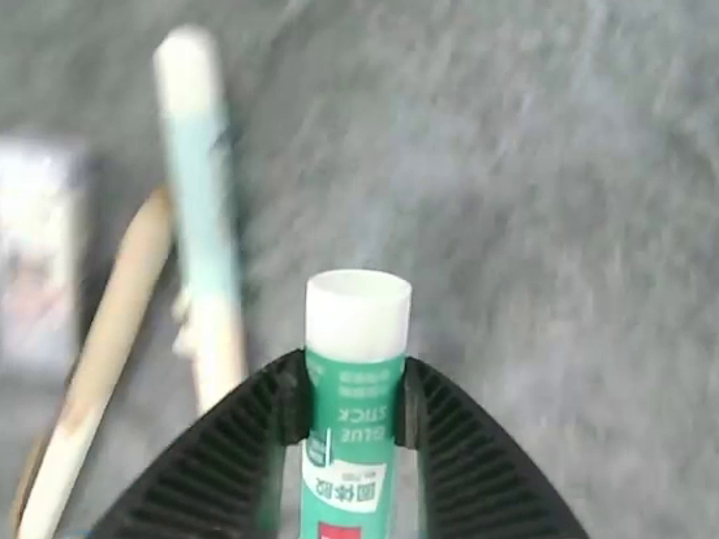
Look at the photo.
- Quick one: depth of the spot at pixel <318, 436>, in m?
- 0.122 metres.
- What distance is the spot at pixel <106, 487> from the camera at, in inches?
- 7.3 inches.
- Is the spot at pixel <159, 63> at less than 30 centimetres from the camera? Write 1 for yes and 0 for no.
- 1
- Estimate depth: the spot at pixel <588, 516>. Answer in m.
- 0.182 metres.
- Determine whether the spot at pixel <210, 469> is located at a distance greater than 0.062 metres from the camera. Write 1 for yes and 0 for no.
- 1
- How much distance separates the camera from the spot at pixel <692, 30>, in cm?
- 12.7 centimetres.
